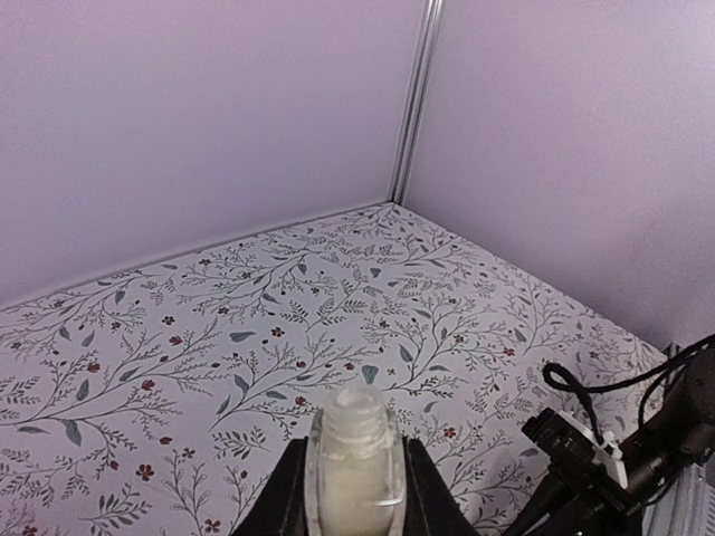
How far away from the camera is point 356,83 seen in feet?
2.306

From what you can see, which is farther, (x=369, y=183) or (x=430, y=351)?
(x=369, y=183)

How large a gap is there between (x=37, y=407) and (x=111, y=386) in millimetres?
91

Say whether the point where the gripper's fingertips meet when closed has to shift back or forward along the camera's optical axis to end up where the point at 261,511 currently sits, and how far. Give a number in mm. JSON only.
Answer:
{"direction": "back", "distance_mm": 33}

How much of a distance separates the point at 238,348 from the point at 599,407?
0.473 metres

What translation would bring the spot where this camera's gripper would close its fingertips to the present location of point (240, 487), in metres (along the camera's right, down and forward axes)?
(-0.098, 0.142, 0.186)

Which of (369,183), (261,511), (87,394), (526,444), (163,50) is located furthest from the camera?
(369,183)

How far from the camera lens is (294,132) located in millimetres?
656

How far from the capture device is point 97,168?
432 millimetres

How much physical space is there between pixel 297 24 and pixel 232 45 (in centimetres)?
12.7

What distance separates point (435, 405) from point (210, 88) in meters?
0.531

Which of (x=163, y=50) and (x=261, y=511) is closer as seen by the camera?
(x=261, y=511)

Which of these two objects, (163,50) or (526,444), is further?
(163,50)

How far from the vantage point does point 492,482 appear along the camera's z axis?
0.314m

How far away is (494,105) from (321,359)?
623 millimetres

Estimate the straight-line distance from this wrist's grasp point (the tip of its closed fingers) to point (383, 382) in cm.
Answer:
33.5

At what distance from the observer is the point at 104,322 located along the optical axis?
41.0cm

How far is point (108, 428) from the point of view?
293 millimetres

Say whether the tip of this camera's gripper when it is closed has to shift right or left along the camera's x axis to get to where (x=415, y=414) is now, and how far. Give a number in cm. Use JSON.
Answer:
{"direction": "right", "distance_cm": 6.5}

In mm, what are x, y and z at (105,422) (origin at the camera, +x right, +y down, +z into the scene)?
(-244, 157, 296)

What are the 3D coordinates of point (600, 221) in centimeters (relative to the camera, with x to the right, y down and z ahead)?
(47.6, -8.0, 62.8)

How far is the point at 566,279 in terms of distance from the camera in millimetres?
708

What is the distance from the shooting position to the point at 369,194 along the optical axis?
0.891 metres

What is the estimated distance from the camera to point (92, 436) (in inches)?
10.99

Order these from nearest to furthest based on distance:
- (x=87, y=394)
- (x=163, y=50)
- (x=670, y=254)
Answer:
(x=87, y=394), (x=163, y=50), (x=670, y=254)

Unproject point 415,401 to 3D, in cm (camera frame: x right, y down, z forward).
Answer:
(6.7, 15.3, 39.8)

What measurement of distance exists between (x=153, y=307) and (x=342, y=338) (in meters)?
0.254
